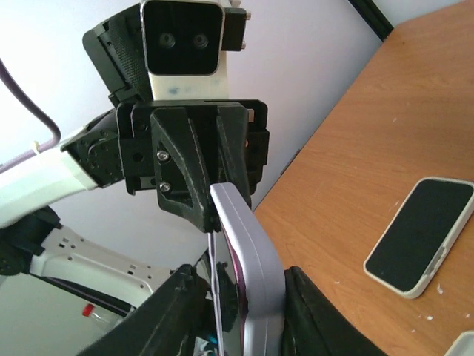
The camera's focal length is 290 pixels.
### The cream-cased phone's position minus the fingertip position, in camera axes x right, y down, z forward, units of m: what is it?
(0.213, 0.035, 0.243)

